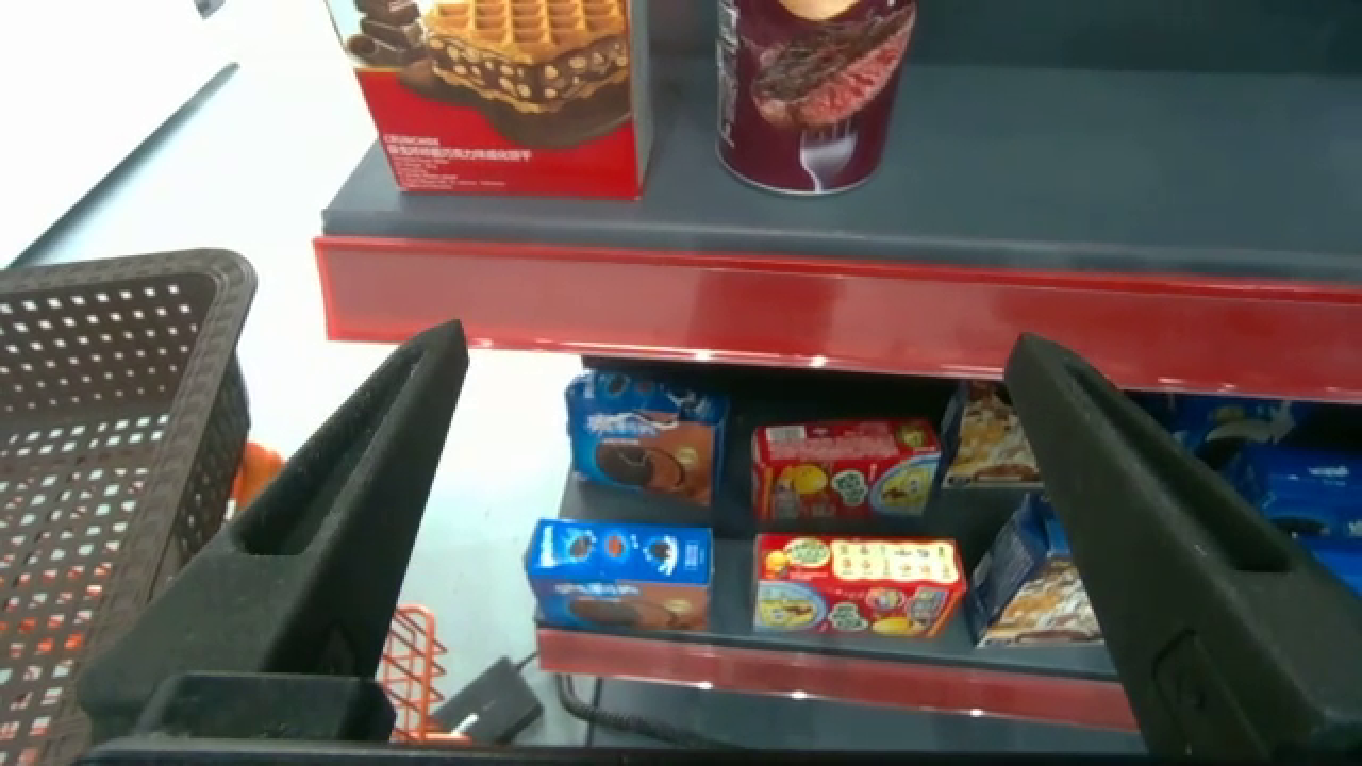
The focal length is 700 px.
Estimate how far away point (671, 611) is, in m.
0.52
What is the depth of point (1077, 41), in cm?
31.9
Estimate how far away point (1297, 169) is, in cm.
26.1
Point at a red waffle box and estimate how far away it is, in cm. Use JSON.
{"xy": [503, 81], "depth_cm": 22.6}
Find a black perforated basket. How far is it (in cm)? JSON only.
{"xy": [124, 418], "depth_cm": 35.7}
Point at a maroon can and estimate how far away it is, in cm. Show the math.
Location: (811, 52)
Endpoints: (722, 96), (894, 96)
Size in pixels = 894 − 722 = 172 px
Real size ≈ 5.8 cm
Depth = focal length × real size / size in pixels = 700 × 5.8 / 172 = 23.6 cm
